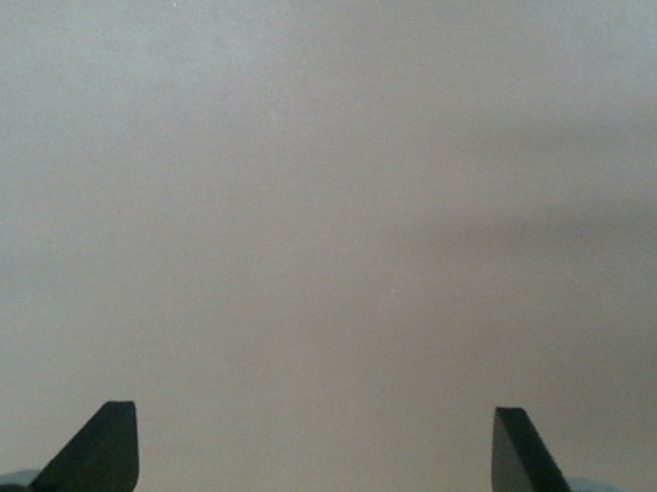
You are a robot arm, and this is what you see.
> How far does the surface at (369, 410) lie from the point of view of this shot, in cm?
approx. 65.0 cm
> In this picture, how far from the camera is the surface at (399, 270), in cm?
approx. 60.8 cm
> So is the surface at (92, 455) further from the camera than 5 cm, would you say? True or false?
true
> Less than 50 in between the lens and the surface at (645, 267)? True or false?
true
